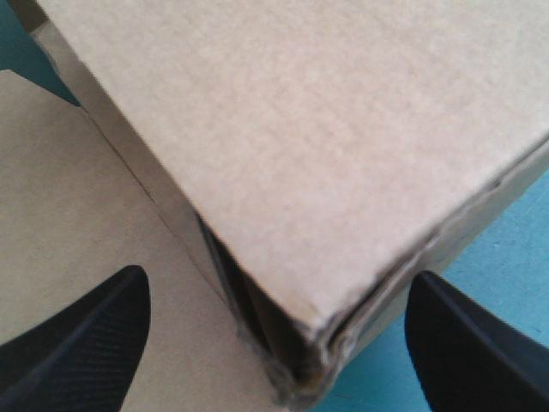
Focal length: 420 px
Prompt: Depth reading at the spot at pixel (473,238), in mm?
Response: 250

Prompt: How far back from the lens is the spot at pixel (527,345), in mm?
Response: 82

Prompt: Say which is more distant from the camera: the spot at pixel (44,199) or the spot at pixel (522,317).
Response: spot at pixel (44,199)

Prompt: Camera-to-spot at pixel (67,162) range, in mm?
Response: 323

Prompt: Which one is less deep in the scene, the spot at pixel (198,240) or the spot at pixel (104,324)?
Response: spot at pixel (104,324)

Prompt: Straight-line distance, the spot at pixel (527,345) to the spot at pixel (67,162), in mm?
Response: 320

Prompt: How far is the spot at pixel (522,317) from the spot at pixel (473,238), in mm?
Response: 49

